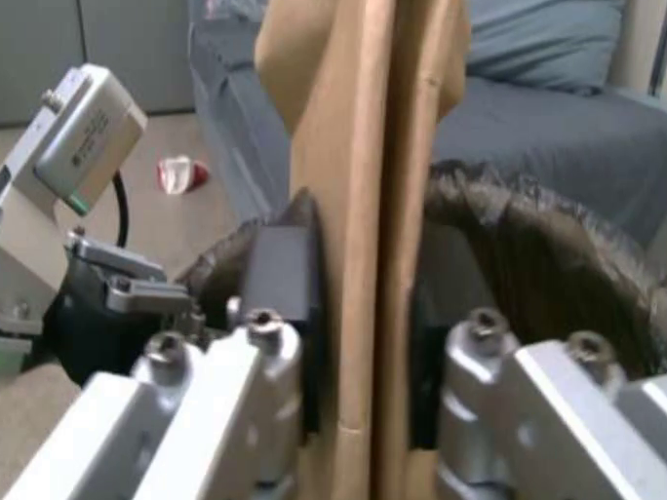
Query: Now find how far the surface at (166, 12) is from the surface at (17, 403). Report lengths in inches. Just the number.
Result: 53
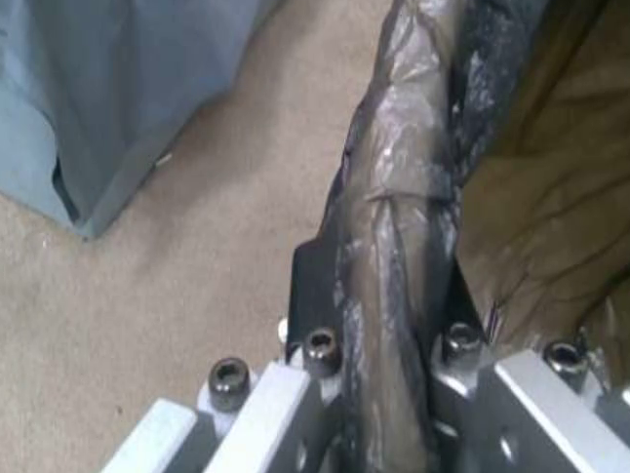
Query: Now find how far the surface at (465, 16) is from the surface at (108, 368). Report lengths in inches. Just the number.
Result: 16
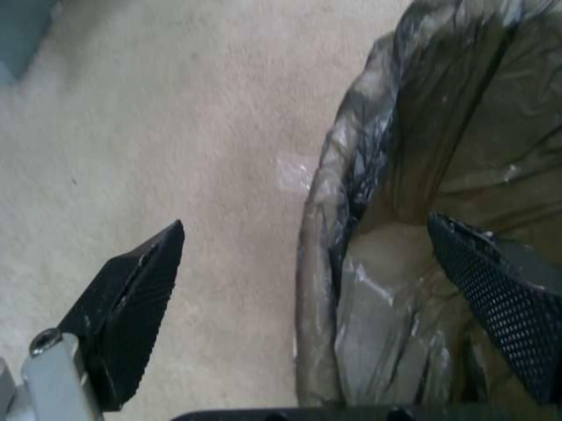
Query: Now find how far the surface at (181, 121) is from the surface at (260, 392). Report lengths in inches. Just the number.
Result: 11
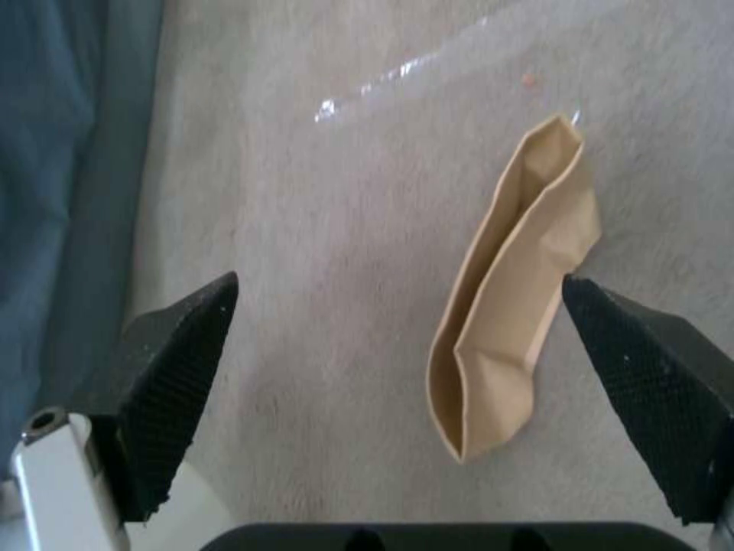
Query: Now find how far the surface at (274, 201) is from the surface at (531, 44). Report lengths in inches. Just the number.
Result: 12
